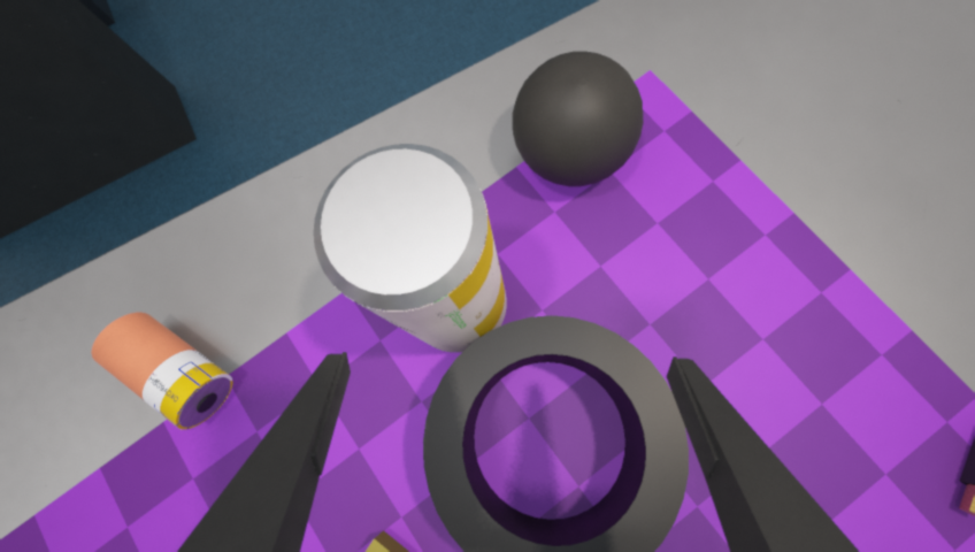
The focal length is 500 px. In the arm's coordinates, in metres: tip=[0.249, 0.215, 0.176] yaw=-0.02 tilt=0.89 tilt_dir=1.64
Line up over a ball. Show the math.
Ball: pixel (577, 119)
Spot straight below the gripper: (518, 381)
Error right in the image ≈ 0.028 m
Error up in the image ≈ 0.115 m
Image right, in the arm's axes = (cos(yaw), sin(yaw)) = (cos(-0.02), sin(-0.02)) = (1.000, -0.020)
Image up, in the arm's axes = (-sin(yaw), cos(yaw)) = (0.020, 1.000)
Move = error right * image right + error up * image up = 0.028 * (1.000, -0.020) + 0.115 * (0.020, 1.000) = (0.030, 0.114) m
Target = tip + move = (0.249, 0.215) + (0.030, 0.114) = (0.279, 0.329) m
Distance to move = sqrt(0.030^2 + 0.114^2) = 0.118 m
Lined up before moving (within 0.02 m)? 0.118 >= 0.02, so no
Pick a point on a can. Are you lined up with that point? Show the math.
Can: pixel (413, 244)
Spot straight below the gripper: (518, 381)
Error right in the image ≈ -0.028 m
Error up in the image ≈ 0.032 m
Image right, in the arm's axes = (cos(yaw), sin(yaw)) = (cos(-0.02), sin(-0.02)) = (1.000, -0.020)
Image up, in the arm's axes = (-sin(yaw), cos(yaw)) = (0.020, 1.000)
Move = error right * image right + error up * image up = -0.028 * (1.000, -0.020) + 0.032 * (0.020, 1.000) = (-0.027, 0.033) m
Target = tip + move = (0.249, 0.215) + (-0.027, 0.033) = (0.222, 0.248) m
Distance to move = sqrt((-0.027)^2 + 0.033^2) = 0.043 m
Lined up (within 0.02 m)? 0.043 >= 0.02, so no
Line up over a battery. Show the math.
Battery: pixel (162, 369)
Spot straight below the gripper: (518, 381)
Error right in the image ≈ -0.175 m
Error up in the image ≈ 0.002 m
Image right, in the arm's axes = (cos(yaw), sin(yaw)) = (cos(-0.02), sin(-0.02)) = (1.000, -0.020)
Image up, in the arm's axes = (-sin(yaw), cos(yaw)) = (0.020, 1.000)
Move = error right * image right + error up * image up = -0.175 * (1.000, -0.020) + 0.002 * (0.020, 1.000) = (-0.175, 0.005) m
Target = tip + move = (0.249, 0.215) + (-0.175, 0.005) = (0.074, 0.220) m
Distance to move = sqrt((-0.175)^2 + 0.005^2) = 0.175 m
Lined up before moving (within 0.02 m)? 0.175 >= 0.02, so no
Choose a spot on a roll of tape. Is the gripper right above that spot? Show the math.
Roll of tape: pixel (637, 482)
Spot straight below the gripper: (518, 381)
Error right in the image ≈ 0.050 m
Error up in the image ≈ -0.043 m
Image right, in the arm's axes = (cos(yaw), sin(yaw)) = (cos(-0.02), sin(-0.02)) = (1.000, -0.020)
Image up, in the arm's axes = (-sin(yaw), cos(yaw)) = (0.020, 1.000)
Move = error right * image right + error up * image up = 0.050 * (1.000, -0.020) + (-0.043) * (0.020, 1.000) = (0.049, -0.044) m
Target = tip + move = (0.249, 0.215) + (0.049, -0.044) = (0.298, 0.171) m
Distance to move = sqrt(0.049^2 + (-0.044)^2) = 0.066 m
Lined up (within 0.02 m)? 0.066 >= 0.02, so no
